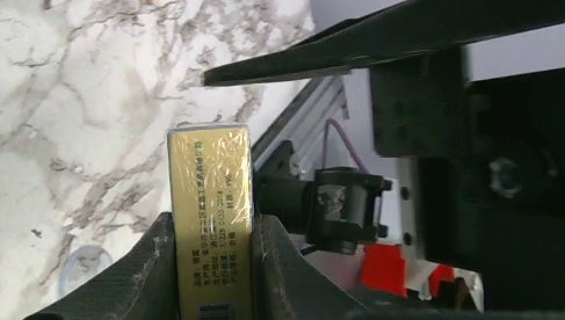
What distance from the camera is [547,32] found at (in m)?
0.657

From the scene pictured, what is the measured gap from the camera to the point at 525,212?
16.9 cm

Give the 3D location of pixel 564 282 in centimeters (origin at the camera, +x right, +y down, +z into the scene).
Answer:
(8.5, 3.7, 15.8)

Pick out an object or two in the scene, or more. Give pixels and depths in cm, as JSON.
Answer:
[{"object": "marble table", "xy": [99, 109], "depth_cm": 36.6}, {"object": "card deck", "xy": [211, 273], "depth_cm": 12.5}]

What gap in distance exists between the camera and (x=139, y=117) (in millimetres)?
405

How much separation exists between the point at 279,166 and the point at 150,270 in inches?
20.79

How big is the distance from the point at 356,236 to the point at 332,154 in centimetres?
31.9

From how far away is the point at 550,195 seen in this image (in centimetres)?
17.0

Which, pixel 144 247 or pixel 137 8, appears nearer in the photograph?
pixel 144 247

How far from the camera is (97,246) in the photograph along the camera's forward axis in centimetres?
36.9

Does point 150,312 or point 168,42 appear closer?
point 150,312

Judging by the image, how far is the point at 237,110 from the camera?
547mm

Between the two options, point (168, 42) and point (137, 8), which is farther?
point (168, 42)

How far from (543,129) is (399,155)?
0.183 feet

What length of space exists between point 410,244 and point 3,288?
0.804 feet

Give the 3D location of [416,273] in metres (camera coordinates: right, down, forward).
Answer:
(0.253, 0.219, 0.980)

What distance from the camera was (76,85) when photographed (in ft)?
1.131

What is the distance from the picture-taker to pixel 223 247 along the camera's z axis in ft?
0.412
